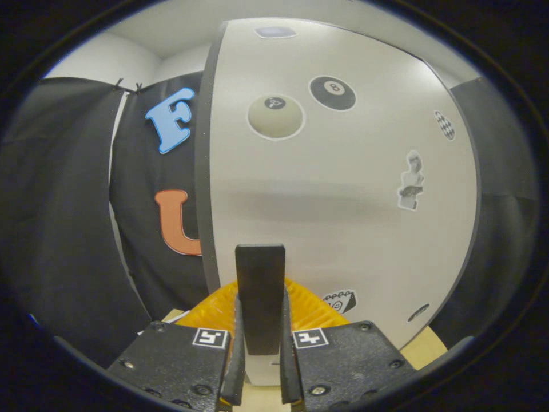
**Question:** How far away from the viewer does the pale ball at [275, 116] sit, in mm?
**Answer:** Maybe 147 millimetres.

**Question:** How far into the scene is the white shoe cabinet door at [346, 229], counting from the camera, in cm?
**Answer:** That's 15.7 centimetres.

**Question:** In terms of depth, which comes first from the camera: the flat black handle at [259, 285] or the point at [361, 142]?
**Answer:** The flat black handle at [259, 285] is closer.

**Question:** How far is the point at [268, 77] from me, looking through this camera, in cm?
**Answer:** The point at [268, 77] sits about 14.3 centimetres away.

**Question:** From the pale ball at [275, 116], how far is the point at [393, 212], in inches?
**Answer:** The distance is about 5.8 inches.

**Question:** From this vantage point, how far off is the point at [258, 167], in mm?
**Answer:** Looks like 151 millimetres.

